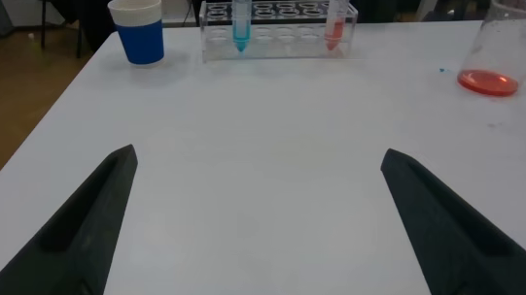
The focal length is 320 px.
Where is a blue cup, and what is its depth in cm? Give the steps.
Pixel: (134, 10)
Edges: (119, 32), (162, 29)
Apparent size = √((162 − 119)² + (32 − 29)²) = 43 px
Physical size ≈ 6.2 cm
Depth = focal length × physical size / apparent size = 320 × 6.2 / 43 = 46.1 cm
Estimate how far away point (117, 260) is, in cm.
25.0
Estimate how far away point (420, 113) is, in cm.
39.1
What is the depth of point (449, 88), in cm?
43.0
